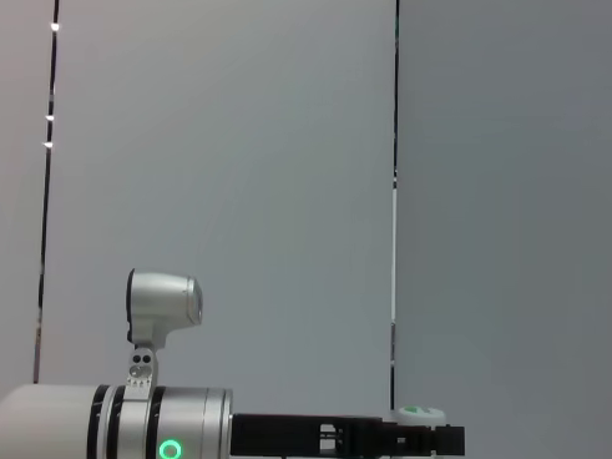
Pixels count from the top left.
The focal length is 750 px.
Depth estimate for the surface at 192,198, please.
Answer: approx. 33.5in
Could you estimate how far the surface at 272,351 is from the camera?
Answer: approx. 34.3in
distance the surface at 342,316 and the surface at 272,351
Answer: approx. 3.7in
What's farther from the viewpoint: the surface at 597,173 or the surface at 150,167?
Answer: the surface at 150,167
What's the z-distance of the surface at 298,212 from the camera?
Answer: approx. 35.1in
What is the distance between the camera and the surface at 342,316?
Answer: approx. 35.6in
